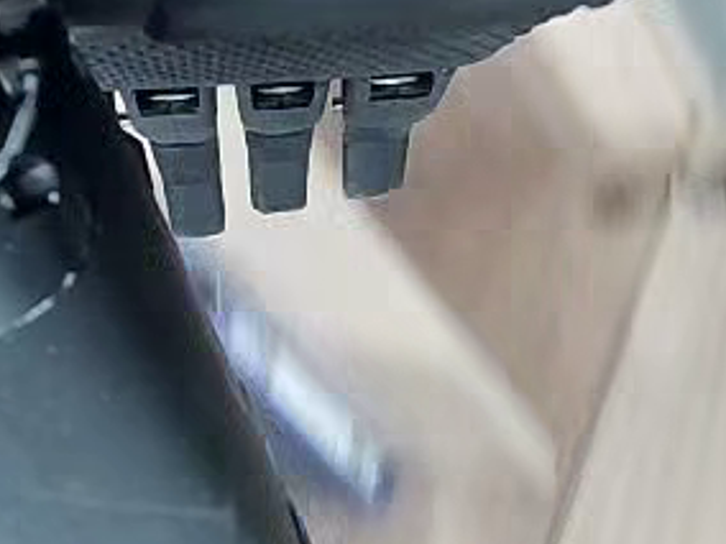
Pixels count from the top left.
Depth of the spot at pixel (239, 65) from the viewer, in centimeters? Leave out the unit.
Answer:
7.9
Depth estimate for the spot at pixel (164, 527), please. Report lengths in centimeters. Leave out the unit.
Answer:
6.7
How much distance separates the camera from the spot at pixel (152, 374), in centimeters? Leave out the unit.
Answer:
6.2
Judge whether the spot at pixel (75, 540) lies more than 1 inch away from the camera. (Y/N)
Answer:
Y
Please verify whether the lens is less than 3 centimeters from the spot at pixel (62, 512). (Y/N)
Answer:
N
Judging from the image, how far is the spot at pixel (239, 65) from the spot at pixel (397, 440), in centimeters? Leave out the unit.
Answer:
44.2
